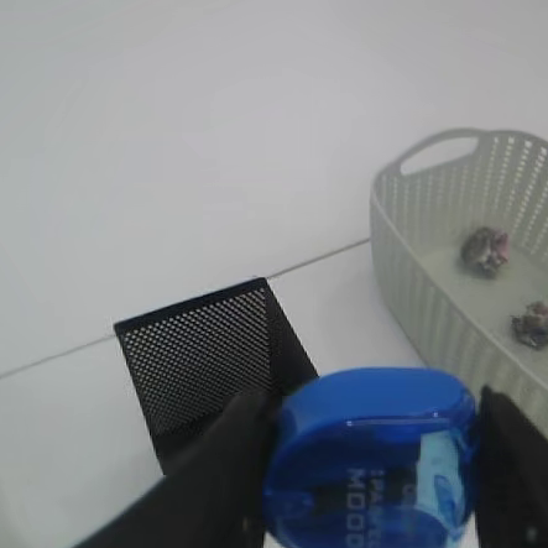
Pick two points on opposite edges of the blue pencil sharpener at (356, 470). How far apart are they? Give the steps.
Real span ~ 3.4 cm
Edges: (267, 470), (469, 470)
Span in the image = 469 - 267 = 202 px
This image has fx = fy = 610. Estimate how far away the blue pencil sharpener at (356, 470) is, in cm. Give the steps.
Depth = focal length * real span / span in the image = 610 * 3.4 / 202 = 10.3 cm
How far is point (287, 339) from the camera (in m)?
0.286
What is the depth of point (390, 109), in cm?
60.1
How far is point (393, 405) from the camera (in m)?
0.105
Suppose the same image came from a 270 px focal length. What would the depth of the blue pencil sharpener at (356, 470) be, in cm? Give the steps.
Depth = focal length * real span / span in the image = 270 * 3.4 / 202 = 4.5 cm
